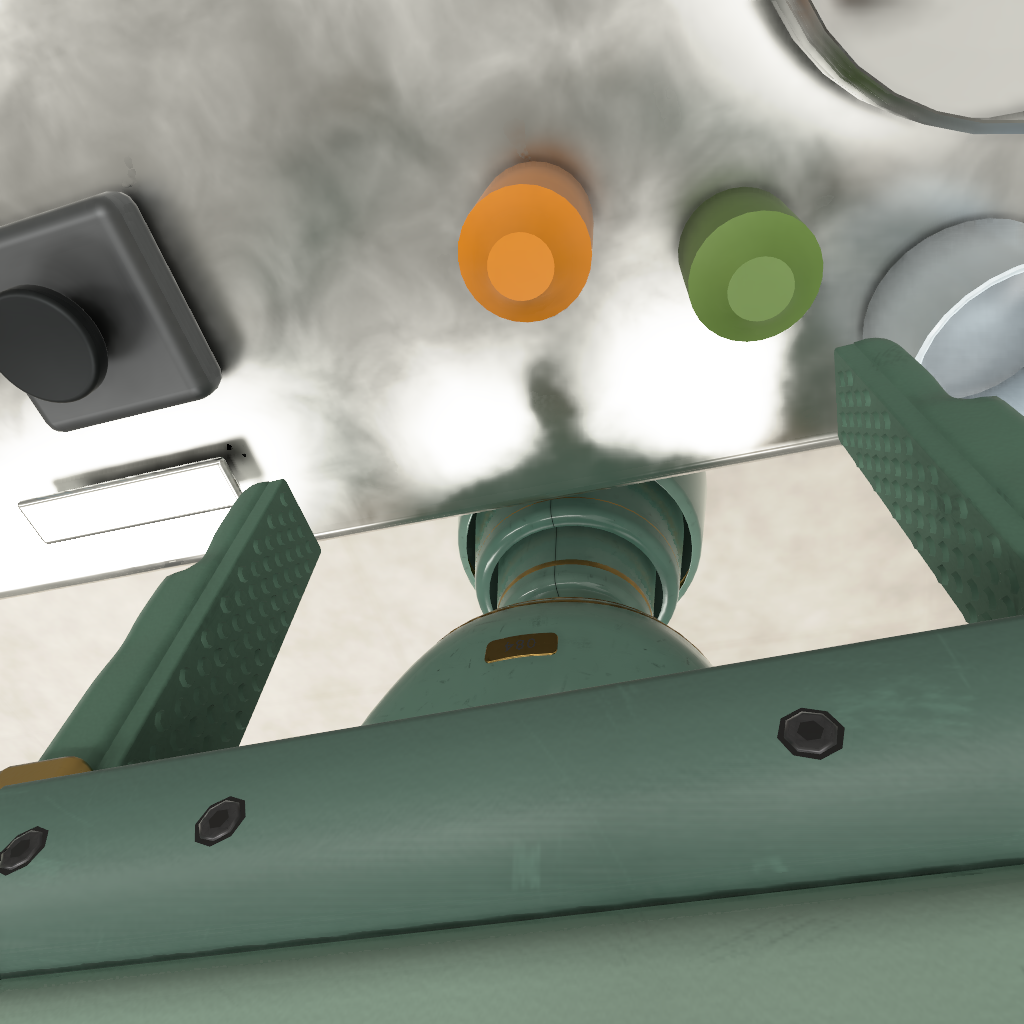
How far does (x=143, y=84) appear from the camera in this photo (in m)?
0.413

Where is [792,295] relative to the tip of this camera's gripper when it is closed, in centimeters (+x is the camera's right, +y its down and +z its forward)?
(12.8, -9.4, 21.0)

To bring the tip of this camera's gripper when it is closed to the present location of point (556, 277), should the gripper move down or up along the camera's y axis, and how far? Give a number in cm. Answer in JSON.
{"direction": "up", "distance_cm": 10.3}

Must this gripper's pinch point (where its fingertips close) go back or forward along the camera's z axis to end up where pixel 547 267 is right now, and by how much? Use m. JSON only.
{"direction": "forward", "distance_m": 0.205}

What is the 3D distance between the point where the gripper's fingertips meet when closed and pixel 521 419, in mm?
354

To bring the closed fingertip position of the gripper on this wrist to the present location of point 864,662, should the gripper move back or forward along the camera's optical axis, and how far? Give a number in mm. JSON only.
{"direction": "back", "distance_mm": 91}

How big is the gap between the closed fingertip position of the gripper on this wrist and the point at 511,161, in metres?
0.322

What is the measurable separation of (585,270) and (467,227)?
0.204 feet

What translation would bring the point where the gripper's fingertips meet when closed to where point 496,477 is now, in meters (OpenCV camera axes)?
(-0.019, -0.014, 0.377)

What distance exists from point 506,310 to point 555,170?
0.280 feet

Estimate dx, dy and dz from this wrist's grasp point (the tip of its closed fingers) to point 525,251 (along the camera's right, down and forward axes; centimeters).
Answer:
(-0.2, -11.3, 20.1)

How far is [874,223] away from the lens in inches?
16.29

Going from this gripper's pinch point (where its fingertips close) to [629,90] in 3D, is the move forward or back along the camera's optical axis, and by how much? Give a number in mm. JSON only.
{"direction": "forward", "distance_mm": 239}

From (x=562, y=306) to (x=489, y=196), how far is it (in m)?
0.064

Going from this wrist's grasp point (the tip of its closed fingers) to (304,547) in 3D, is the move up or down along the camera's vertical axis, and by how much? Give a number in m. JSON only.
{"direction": "down", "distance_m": 0.018}

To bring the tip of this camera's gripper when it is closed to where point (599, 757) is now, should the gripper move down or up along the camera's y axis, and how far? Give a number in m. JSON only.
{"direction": "down", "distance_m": 0.031}

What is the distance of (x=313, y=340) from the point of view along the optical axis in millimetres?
486

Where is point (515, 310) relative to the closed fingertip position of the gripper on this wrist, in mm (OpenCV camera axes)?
(-6, -93, 232)

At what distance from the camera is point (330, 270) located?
1.508 ft

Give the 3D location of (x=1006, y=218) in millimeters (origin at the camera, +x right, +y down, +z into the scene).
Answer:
(270, -160, 406)
